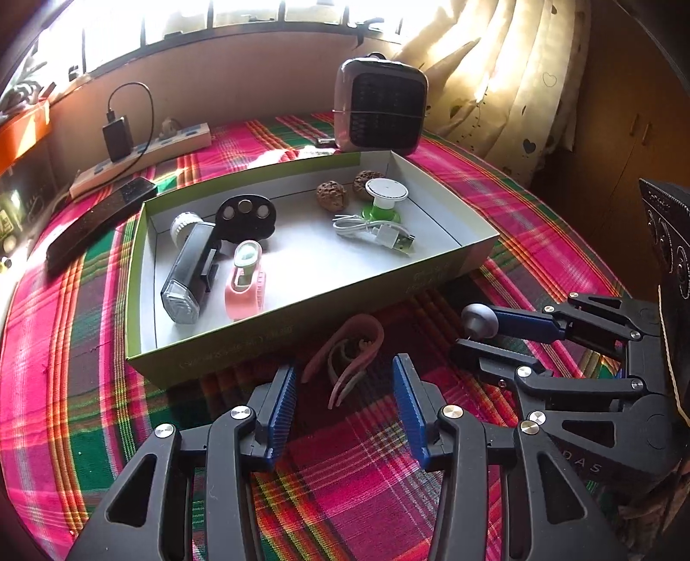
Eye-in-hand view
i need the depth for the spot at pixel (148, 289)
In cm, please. around 13.6 centimeters
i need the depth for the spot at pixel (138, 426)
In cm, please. around 9.7 centimeters
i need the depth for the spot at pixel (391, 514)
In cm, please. around 8.9 centimeters
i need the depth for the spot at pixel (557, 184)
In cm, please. around 68.0 centimeters
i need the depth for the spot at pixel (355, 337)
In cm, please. around 13.7 centimeters
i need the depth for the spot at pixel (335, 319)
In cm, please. around 14.0 centimeters
